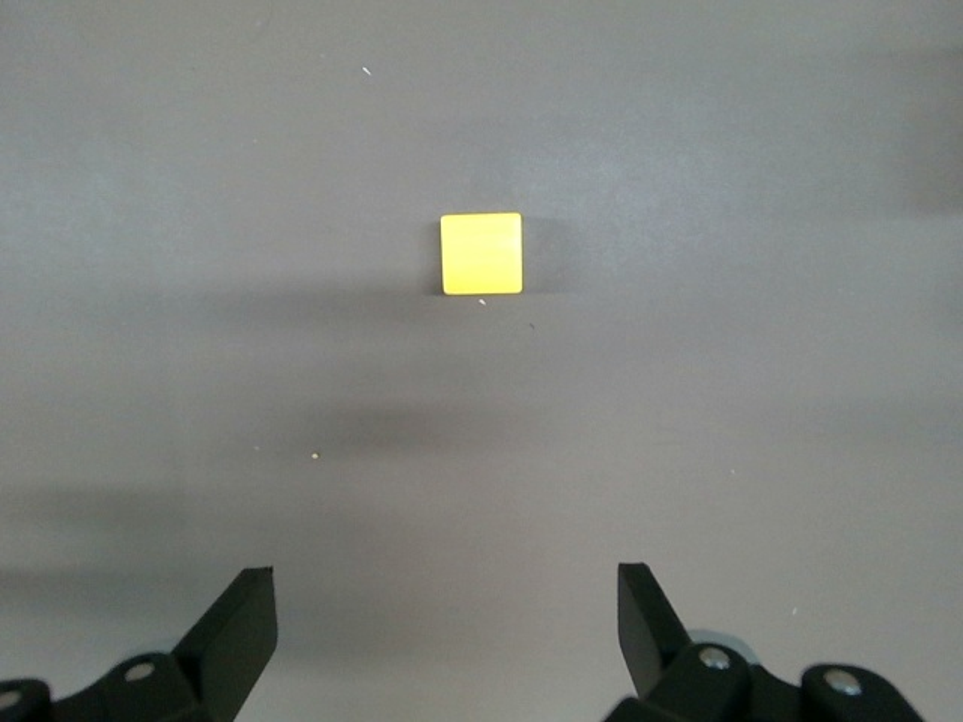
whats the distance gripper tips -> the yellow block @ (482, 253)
Approximately 239 millimeters.

